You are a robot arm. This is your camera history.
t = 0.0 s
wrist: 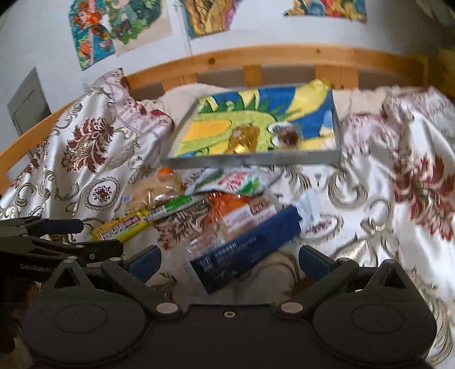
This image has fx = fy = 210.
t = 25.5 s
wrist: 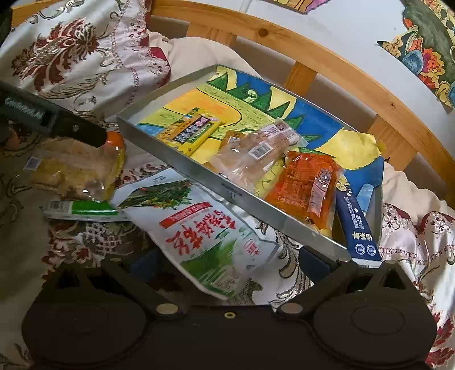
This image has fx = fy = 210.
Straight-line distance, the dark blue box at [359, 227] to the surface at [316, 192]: 62 mm.
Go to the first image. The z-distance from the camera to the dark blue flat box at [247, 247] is 207 mm.
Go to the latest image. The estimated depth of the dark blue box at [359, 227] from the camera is 191 mm.
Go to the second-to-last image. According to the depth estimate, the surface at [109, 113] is 484 mm from the camera.
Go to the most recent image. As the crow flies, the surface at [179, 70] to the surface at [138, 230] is 299 mm.
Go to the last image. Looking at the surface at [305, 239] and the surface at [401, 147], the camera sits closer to the surface at [305, 239].
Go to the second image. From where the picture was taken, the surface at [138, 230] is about 172 mm away.
